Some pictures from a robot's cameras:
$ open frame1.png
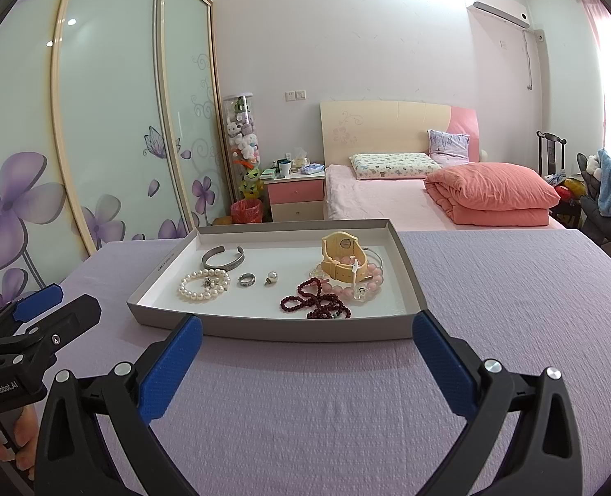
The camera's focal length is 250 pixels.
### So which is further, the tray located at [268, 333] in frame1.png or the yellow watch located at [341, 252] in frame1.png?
The yellow watch, I'd say.

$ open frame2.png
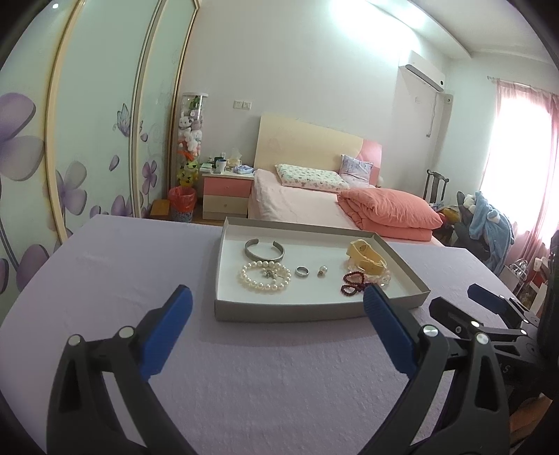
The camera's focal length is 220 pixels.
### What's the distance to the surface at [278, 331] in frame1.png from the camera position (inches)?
About 8.7 inches from the camera.

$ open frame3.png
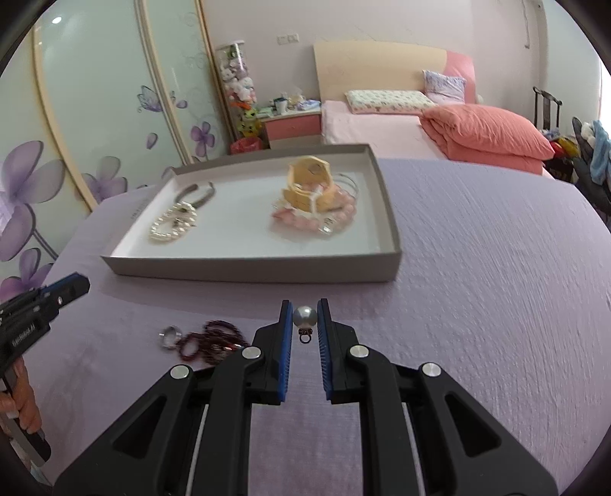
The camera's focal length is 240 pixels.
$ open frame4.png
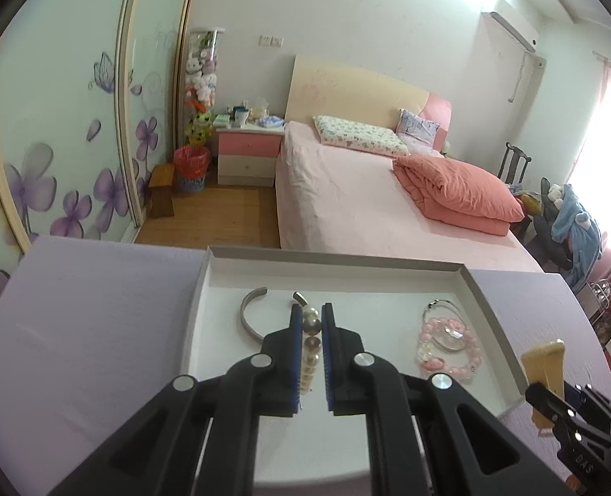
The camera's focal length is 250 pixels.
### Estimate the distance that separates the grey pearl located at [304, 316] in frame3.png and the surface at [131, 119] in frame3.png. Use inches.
I get 53.2 inches.

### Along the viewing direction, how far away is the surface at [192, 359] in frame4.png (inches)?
I'd estimate 6.7 inches.

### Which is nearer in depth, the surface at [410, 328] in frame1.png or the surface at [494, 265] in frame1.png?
The surface at [410, 328] in frame1.png, it seems.

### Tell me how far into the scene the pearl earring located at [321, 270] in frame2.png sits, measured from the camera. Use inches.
13.3 inches, roughly.

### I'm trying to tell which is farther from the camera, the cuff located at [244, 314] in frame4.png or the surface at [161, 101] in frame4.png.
The surface at [161, 101] in frame4.png is deeper.

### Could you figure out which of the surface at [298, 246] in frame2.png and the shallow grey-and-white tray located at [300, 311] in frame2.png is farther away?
The surface at [298, 246] in frame2.png is more distant.

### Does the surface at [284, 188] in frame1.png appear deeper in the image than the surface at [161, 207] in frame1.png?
Yes.

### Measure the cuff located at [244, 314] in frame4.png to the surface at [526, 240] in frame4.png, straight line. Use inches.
It comes to 107.6 inches.

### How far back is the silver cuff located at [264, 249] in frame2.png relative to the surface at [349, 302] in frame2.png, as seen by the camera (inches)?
It's 5.3 inches farther away.

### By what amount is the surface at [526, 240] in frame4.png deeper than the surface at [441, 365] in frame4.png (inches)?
Estimated 62.4 inches.

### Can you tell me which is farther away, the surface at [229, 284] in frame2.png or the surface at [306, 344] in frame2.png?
The more distant is the surface at [229, 284] in frame2.png.

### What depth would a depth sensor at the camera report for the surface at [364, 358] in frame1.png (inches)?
Looks like 8.1 inches.

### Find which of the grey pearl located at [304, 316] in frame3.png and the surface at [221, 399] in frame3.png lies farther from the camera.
My answer is the grey pearl located at [304, 316] in frame3.png.

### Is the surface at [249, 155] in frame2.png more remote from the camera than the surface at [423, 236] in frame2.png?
Yes.

